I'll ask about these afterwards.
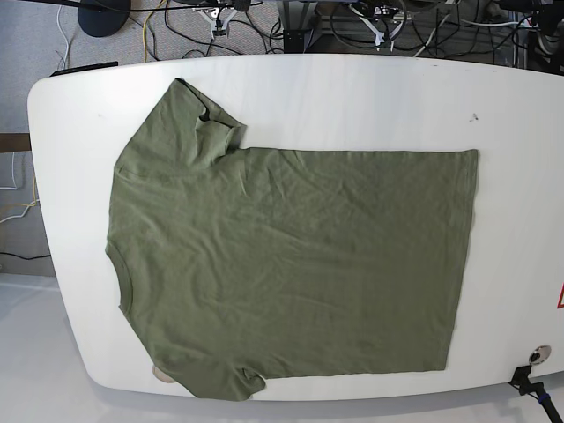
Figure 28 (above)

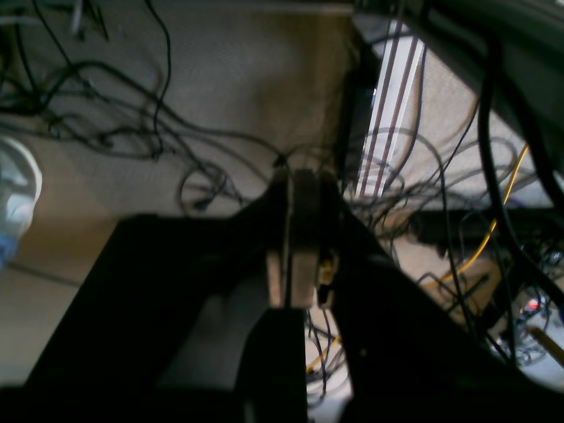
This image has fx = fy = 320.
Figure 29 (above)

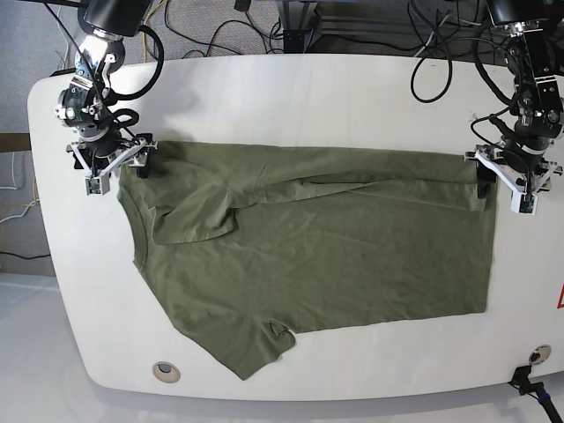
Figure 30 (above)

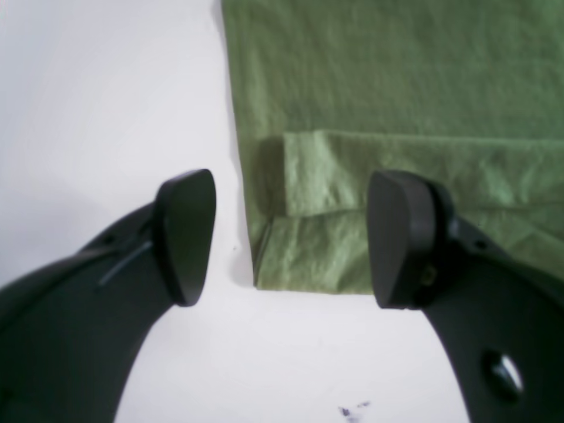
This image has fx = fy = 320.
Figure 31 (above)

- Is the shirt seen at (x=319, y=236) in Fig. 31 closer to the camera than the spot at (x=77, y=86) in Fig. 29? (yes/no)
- yes
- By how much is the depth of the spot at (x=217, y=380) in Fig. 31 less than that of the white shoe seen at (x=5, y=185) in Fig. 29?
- 47.8 cm
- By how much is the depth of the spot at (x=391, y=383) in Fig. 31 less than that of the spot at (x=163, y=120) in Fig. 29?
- 46.0 cm
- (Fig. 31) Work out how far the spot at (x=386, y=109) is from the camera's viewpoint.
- about 20.8 cm
